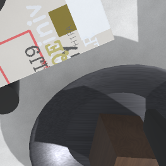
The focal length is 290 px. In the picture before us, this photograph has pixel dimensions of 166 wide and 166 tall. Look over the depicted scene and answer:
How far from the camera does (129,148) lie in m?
0.283

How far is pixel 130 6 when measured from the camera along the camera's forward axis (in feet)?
0.910

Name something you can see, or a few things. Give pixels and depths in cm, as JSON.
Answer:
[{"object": "block", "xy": [123, 162], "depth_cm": 27.4}, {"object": "plate", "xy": [109, 94], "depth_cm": 31.6}, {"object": "cylinder", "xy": [4, 98], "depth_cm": 25.4}]

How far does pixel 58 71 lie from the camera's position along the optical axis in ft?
0.975

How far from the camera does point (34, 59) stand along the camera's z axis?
212mm

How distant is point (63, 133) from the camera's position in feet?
1.079

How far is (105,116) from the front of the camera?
322mm
